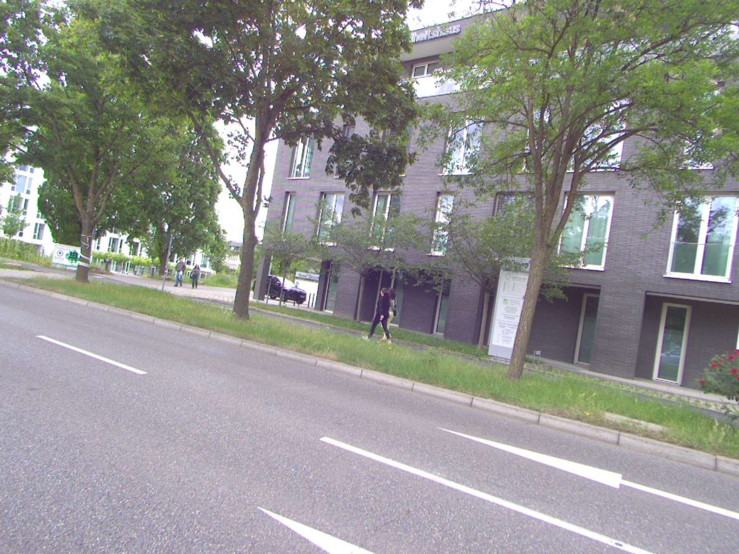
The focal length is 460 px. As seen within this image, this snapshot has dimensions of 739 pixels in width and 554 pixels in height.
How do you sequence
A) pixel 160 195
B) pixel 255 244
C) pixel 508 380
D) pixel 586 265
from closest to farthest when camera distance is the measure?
pixel 508 380, pixel 255 244, pixel 586 265, pixel 160 195

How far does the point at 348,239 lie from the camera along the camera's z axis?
1731 centimetres

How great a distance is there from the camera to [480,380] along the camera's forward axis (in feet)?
24.8

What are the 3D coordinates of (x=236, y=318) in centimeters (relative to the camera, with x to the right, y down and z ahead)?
(-367, 110, 1261)

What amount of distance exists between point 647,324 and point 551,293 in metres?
5.41

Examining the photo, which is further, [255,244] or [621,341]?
[621,341]

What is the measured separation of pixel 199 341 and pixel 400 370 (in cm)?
441

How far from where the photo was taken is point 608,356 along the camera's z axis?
15.5m

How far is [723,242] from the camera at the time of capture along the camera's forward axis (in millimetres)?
14697

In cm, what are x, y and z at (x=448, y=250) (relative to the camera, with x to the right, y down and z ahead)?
(279, -89, 1610)

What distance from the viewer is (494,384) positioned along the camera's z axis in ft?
24.2

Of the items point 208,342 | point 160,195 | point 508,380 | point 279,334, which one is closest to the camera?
point 508,380

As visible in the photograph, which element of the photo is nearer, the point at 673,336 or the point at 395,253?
the point at 673,336

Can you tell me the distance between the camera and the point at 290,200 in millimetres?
26198

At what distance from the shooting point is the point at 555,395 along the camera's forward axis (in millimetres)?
7313

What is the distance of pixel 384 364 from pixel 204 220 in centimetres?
3172

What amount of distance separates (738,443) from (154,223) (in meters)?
38.9

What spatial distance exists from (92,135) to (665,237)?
798 inches

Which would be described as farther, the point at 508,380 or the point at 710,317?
the point at 710,317

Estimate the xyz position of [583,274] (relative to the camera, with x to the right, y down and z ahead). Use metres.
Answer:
(7.66, -0.07, 16.27)

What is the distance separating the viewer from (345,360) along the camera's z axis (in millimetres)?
8395

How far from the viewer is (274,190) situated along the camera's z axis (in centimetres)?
2663

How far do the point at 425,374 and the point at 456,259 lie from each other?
951cm
